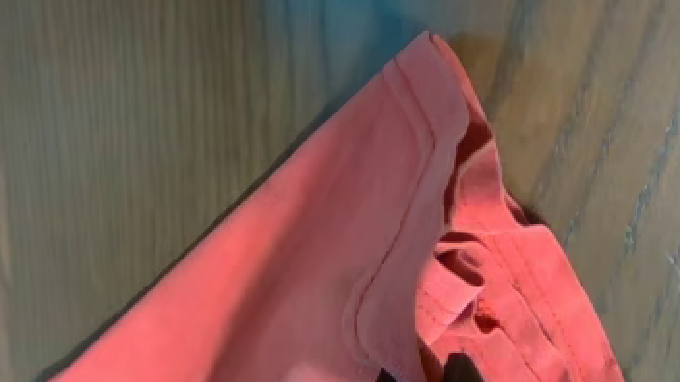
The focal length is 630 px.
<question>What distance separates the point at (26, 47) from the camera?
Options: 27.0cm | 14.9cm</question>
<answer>27.0cm</answer>
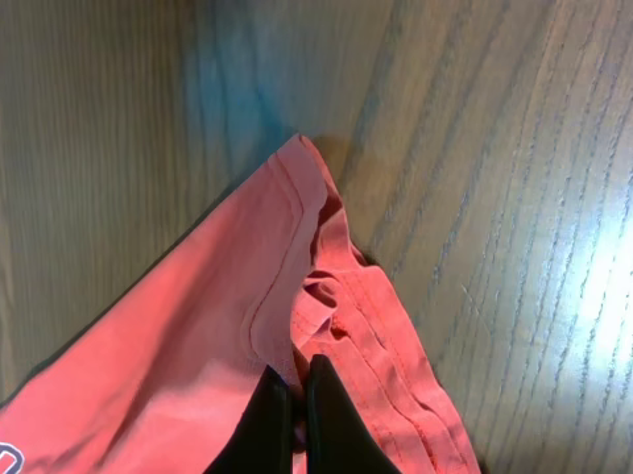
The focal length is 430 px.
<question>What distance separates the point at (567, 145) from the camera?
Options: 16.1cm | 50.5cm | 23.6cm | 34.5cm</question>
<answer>16.1cm</answer>
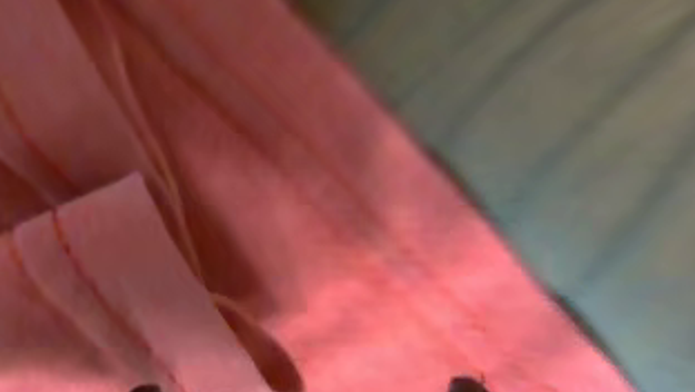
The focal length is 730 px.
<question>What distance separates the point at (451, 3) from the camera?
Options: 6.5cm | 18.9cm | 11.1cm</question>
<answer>11.1cm</answer>
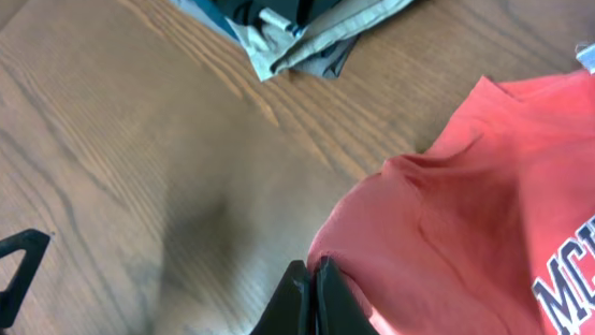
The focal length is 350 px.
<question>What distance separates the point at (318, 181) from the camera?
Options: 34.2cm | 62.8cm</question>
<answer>34.2cm</answer>
